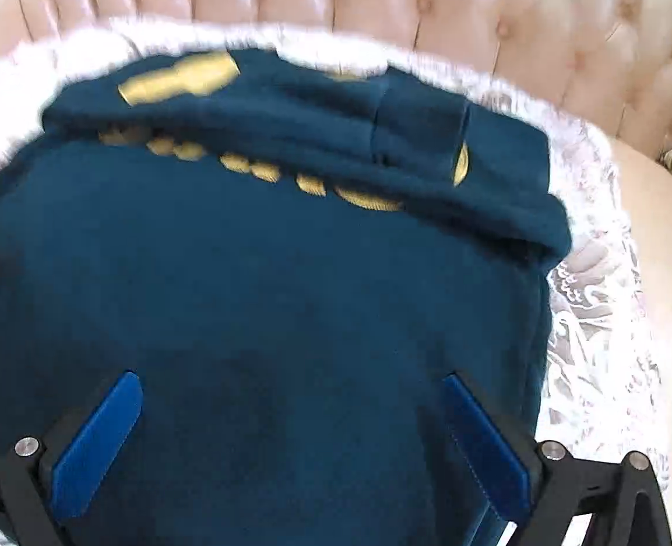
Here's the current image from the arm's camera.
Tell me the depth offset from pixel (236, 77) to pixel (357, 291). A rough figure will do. Around -64 mm, I think.
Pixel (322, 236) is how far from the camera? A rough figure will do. Roughly 158 mm from the viewpoint.
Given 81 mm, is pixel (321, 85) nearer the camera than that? no
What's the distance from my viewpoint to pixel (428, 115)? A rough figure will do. Maybe 195 mm.
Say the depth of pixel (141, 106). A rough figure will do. Depth: 179 mm.
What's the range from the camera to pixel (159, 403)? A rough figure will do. 107 mm from the camera.
